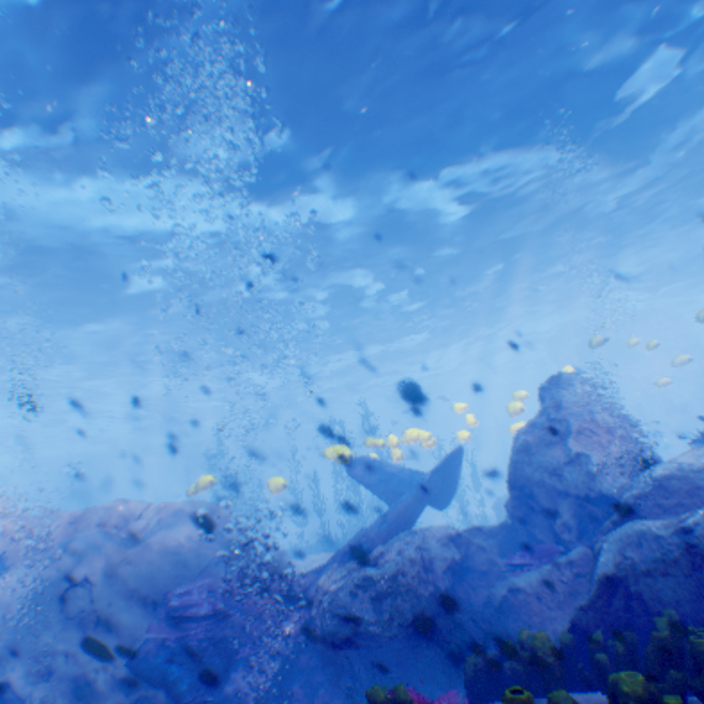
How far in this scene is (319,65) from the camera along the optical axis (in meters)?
13.0

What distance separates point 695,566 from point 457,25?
1146 centimetres

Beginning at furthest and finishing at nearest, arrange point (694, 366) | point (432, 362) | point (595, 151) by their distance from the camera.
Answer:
point (432, 362)
point (694, 366)
point (595, 151)

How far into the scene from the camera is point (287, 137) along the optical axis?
603 inches

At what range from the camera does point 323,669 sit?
10029 millimetres

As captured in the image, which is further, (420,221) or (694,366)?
(694,366)

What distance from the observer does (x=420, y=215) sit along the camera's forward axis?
828 inches

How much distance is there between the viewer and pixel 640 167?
785 inches

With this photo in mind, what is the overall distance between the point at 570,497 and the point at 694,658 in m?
6.36

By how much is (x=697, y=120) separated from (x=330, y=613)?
17882 millimetres

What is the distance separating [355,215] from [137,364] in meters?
20.2

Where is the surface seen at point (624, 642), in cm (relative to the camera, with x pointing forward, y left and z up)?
(481, -241, -257)

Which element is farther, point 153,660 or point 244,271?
point 244,271

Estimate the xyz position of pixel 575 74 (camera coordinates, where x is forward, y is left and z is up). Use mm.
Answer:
(14540, -5641, 6898)

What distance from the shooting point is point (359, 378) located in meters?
51.5

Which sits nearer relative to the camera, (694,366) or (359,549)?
(359,549)

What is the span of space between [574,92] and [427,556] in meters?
12.5

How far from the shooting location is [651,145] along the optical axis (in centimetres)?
1860

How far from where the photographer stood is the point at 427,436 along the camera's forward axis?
746 inches

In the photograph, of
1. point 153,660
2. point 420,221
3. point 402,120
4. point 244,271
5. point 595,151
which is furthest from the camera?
point 244,271

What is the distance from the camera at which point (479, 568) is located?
11.2m

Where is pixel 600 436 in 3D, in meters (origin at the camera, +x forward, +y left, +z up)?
(10.17, -4.55, -1.56)

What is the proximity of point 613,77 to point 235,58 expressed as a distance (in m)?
9.52
